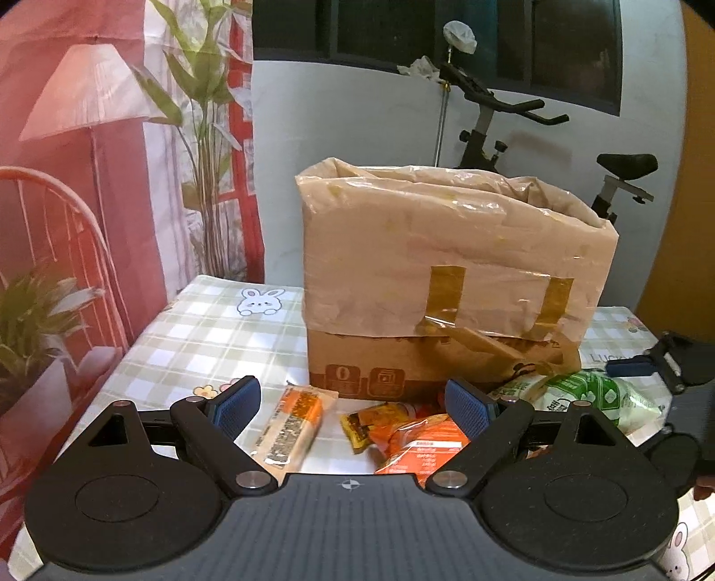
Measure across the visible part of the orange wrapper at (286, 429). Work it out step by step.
Physical size ≈ 4.3 cm
Endpoints: (269, 421), (312, 442)
Apparent size = sqrt((312 - 269)^2 + (442 - 421)^2) = 48 px
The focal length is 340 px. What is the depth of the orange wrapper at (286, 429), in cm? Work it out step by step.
Distance from the camera = focal length * physical size / apparent size = 340 * 4.3 / 48 = 30.5 cm
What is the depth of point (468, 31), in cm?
123.1
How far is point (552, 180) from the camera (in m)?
1.218
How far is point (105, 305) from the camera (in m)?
0.382
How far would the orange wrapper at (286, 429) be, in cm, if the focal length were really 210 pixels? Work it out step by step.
Distance from the camera = focal length * physical size / apparent size = 210 * 4.3 / 48 = 18.8 cm
